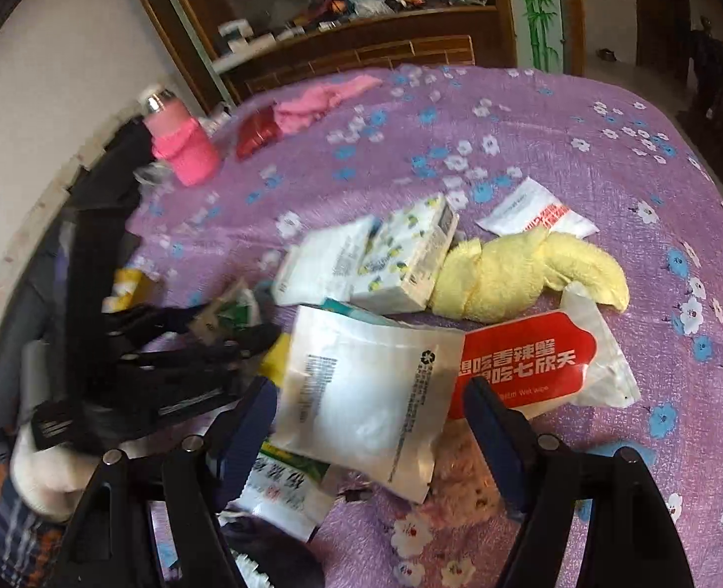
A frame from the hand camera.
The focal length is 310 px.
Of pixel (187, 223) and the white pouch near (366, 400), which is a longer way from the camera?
pixel (187, 223)
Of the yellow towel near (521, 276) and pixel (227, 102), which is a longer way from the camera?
pixel (227, 102)
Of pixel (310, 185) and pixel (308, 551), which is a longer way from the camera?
pixel (310, 185)
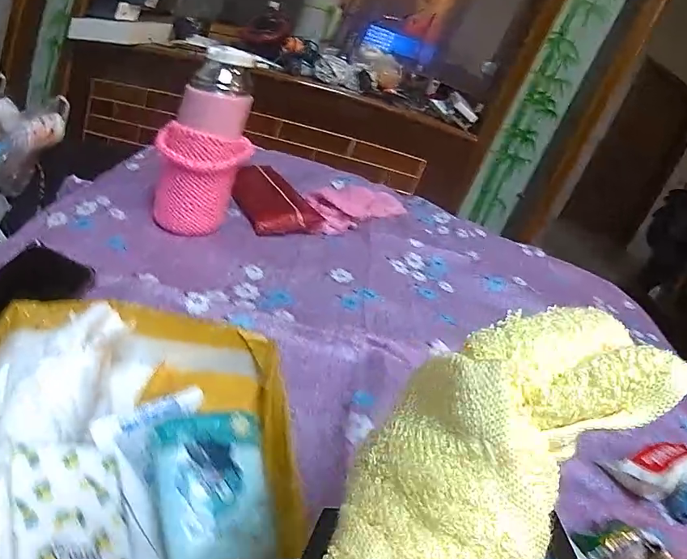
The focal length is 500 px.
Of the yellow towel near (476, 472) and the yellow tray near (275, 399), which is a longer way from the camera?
the yellow tray
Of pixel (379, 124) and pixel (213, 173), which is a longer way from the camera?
pixel (379, 124)
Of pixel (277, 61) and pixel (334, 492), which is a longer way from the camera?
pixel (277, 61)
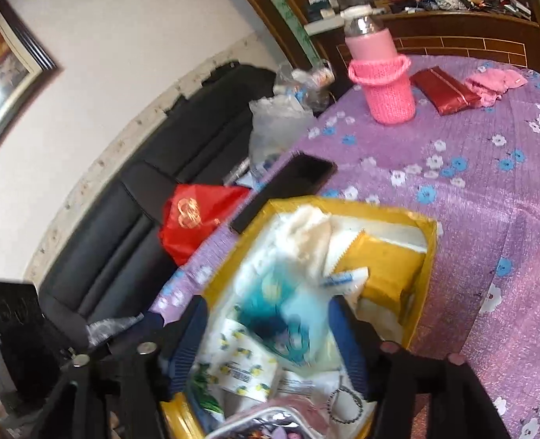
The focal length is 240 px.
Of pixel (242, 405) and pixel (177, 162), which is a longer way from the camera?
pixel (177, 162)
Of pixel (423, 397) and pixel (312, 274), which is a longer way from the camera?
pixel (312, 274)
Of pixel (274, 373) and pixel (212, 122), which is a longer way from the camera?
pixel (212, 122)
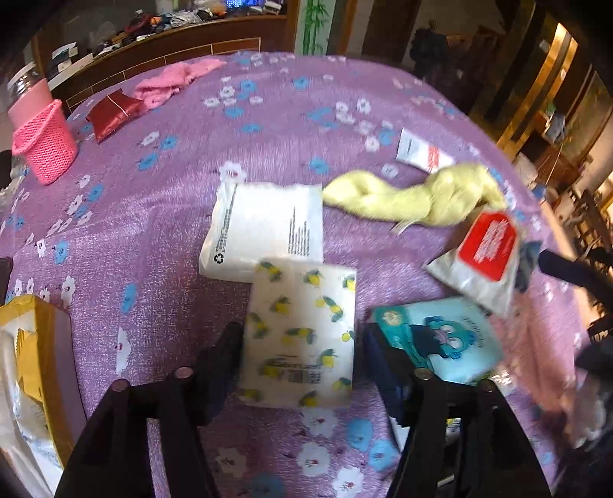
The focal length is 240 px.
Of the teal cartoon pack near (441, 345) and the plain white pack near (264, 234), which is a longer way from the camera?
the plain white pack
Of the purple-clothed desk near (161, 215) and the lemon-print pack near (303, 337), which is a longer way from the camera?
the purple-clothed desk
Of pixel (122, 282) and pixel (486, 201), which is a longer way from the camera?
pixel (486, 201)
